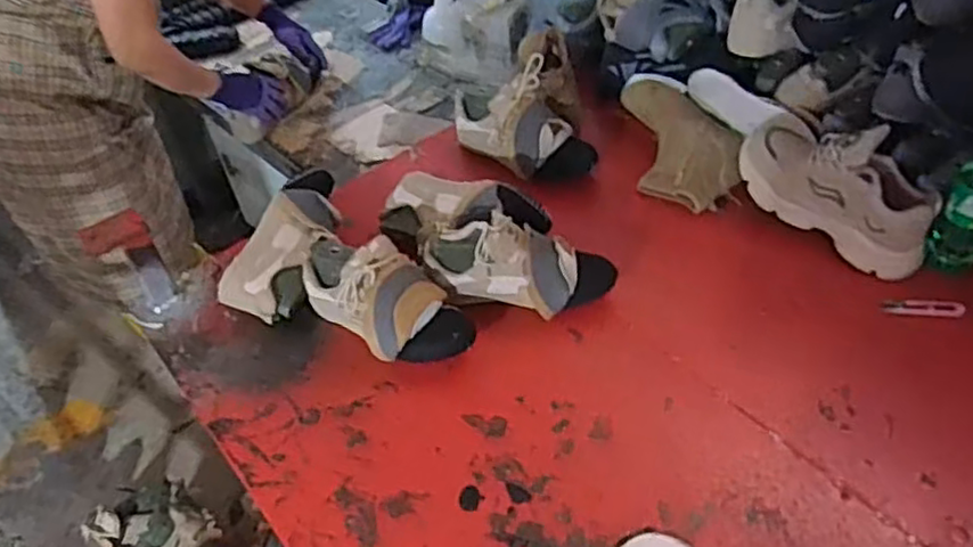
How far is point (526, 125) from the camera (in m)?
1.177
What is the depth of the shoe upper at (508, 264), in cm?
104.1
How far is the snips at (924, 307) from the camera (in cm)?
99.3
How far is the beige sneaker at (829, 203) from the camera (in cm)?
107.2
